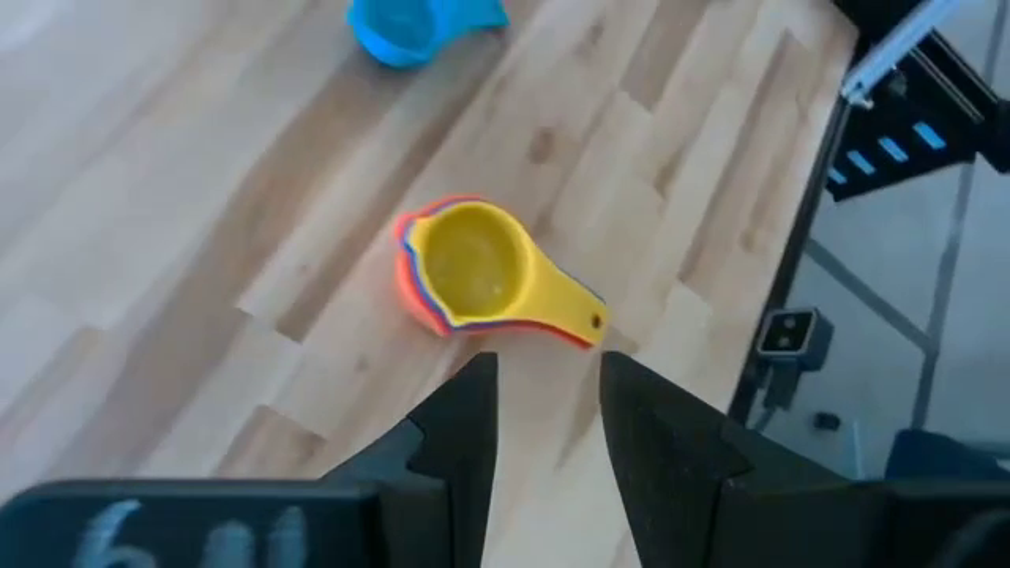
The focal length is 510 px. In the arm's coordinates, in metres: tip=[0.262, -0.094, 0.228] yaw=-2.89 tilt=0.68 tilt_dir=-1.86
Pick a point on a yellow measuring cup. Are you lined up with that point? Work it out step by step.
Yellow measuring cup: pixel (482, 284)
Going straight down, the gripper lands at: (380, 396)
Offset right in the picture ≈ 0.053 m
Offset up in the picture ≈ 0.069 m
Picture right, in the arm's axes = (cos(yaw), sin(yaw)) = (cos(-2.89), sin(-2.89)) = (-0.969, -0.249)
Picture up, in the arm's axes = (-sin(yaw), cos(yaw)) = (0.249, -0.969)
Move = offset right × picture right + offset up × picture up = 0.053 × (-0.969, -0.249) + 0.069 × (0.249, -0.969) = (-0.034, -0.080) m
Goal = tip + move = (0.262, -0.094) + (-0.034, -0.080) = (0.228, -0.174) m
Distance to move = √((-0.034)² + (-0.080)²) = 0.087 m
Lined up (within 0.02 m)? 0.087 ≥ 0.02, so no
